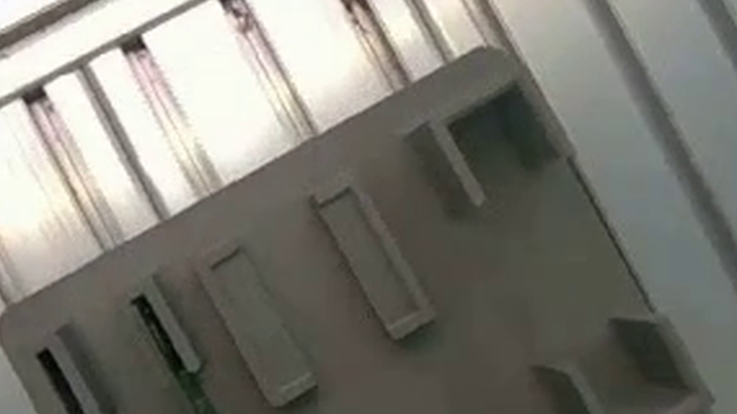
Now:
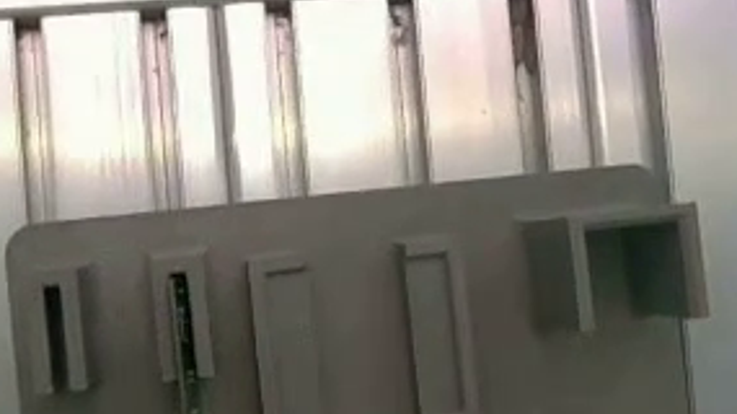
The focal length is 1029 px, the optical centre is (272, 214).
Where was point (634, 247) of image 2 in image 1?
[504, 113]
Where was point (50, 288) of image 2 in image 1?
[42, 353]
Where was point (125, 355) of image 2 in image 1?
[128, 379]
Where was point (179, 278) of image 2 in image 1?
[140, 301]
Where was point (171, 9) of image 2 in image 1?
[47, 84]
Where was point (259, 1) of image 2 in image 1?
[115, 46]
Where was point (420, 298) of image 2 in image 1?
[344, 233]
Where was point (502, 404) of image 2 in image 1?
[450, 289]
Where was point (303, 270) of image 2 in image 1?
[240, 250]
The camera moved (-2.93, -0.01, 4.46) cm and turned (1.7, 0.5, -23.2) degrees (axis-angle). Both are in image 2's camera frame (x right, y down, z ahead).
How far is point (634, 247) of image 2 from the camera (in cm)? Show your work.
In image 1: (504, 113)
Lens distortion: small
Corrected for the turn = (504, 113) rotated by (-1.7, -0.5, 23.2) degrees = (509, 240)
Shift in x = 509 - 634 = -125 px
Pixels from centre = 509 - 272 = 237 px
Depth = (focal length · move right - pixels from centre · move ahead) / shift = (1029 · (-2.93) - 237 · 4.46) / (-125) = (-3014.97 - 1057.02) / (-125) = -4071.99 / (-125) = 32.6 cm
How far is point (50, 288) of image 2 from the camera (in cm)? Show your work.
In image 1: (42, 353)
Lens distortion: small
Corrected for the turn = (42, 353) rotated by (-1.7, -0.5, 23.2) degrees = (-10, 279)
Shift in x = -10 - 50 = -60 px
Pixels from centre = -10 - 272 = -282 px
Depth = (focal length · move right - pixels from centre · move ahead) / shift = (1029 · (-2.93) - (-282) · 4.46) / (-60) = (-3014.97 - (-1257.72)) / (-60) = -1757.25 / (-60) = 29.3 cm
